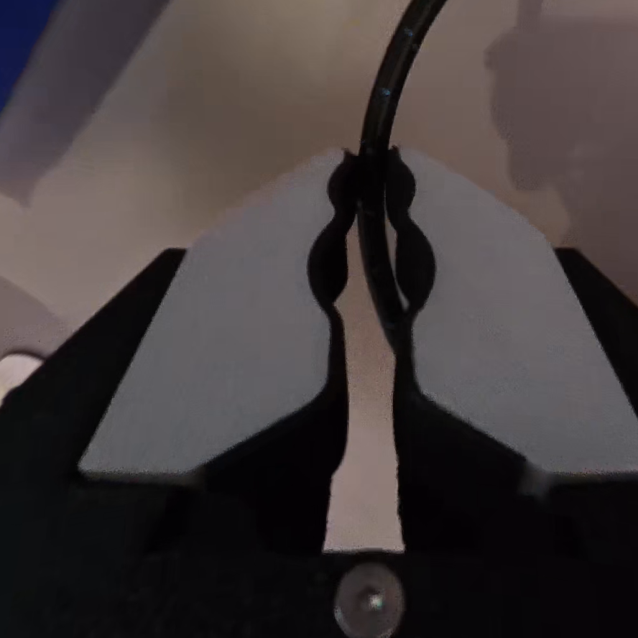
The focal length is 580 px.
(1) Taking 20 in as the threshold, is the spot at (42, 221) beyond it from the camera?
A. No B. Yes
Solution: A
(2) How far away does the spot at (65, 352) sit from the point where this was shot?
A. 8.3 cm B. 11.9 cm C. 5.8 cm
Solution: A
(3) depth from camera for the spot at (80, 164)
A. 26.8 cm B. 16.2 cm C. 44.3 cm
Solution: A
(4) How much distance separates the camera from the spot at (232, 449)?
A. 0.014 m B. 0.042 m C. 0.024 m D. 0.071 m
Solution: D
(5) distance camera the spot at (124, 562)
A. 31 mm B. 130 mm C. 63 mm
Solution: C
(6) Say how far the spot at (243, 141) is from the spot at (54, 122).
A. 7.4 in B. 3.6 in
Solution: B
